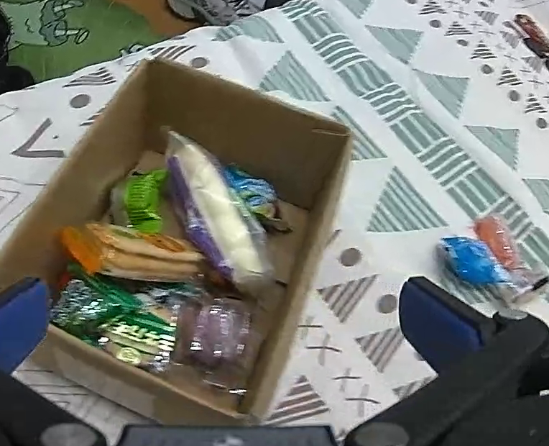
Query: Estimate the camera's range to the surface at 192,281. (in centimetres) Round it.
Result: Approximately 35 cm.
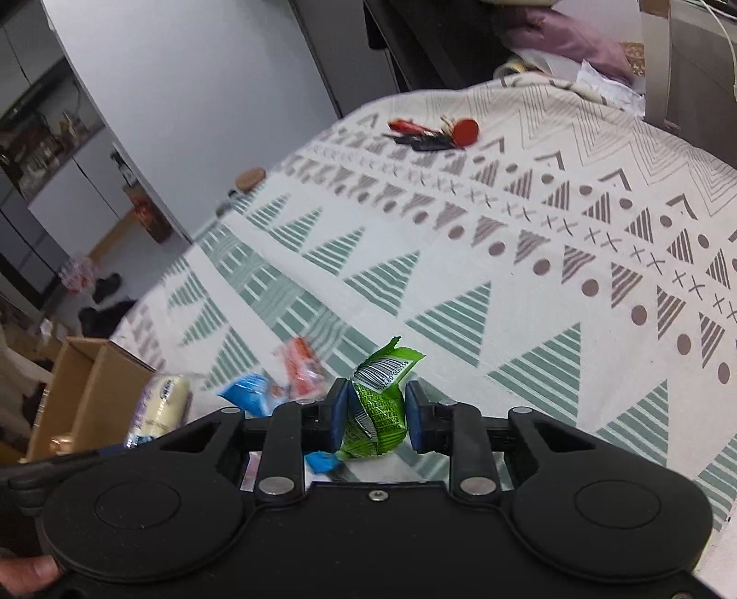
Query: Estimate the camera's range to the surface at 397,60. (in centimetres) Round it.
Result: Approximately 60 cm.
